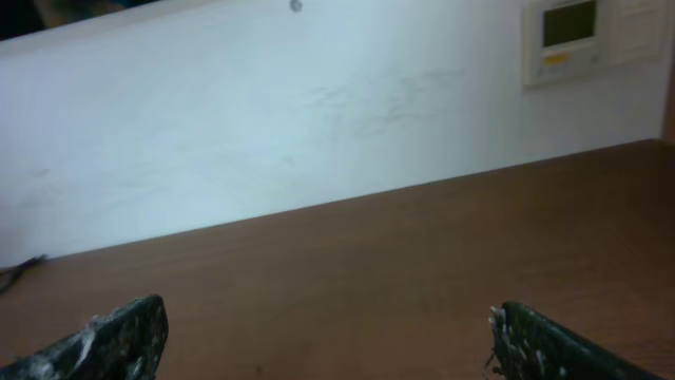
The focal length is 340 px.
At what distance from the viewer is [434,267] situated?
16.36 inches

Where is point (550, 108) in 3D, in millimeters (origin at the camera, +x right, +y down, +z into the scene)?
(372, -140, 587)

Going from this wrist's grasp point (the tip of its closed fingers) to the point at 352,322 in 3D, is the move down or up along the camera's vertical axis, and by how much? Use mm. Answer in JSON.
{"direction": "down", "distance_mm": 106}

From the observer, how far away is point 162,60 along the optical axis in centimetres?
55.2

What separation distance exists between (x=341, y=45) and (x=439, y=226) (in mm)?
320

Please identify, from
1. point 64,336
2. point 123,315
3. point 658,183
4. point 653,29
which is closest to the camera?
point 123,315

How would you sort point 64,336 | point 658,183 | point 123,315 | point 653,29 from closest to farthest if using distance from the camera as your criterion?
point 123,315
point 64,336
point 658,183
point 653,29

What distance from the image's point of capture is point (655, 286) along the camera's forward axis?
32.2 centimetres

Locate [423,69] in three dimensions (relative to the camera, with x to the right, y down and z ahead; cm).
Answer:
(14.6, -19.7, 56.0)

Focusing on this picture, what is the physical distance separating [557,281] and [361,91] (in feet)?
1.27

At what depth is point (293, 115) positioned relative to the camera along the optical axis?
1.927 ft

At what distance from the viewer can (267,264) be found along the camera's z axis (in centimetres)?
49.9

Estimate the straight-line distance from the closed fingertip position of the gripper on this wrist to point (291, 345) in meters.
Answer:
0.29

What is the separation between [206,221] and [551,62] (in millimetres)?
665

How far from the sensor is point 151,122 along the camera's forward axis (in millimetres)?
590

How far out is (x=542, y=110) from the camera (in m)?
0.59

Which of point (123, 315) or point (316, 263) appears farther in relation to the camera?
point (316, 263)

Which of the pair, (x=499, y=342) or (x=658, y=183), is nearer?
(x=499, y=342)

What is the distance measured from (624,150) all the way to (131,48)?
33.44 inches

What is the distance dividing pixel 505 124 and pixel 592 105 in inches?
5.86

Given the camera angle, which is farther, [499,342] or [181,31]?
[181,31]

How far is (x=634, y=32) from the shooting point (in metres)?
0.53

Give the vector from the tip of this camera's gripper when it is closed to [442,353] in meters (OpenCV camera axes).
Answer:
(0.097, 0.112, 0.210)

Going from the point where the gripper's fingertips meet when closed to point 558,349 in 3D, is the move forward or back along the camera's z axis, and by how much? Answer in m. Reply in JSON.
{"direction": "back", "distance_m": 0.026}

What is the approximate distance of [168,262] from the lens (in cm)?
57.1

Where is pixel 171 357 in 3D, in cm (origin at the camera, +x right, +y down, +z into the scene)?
(-17.8, 18.3, 36.9)

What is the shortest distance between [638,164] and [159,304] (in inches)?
27.36
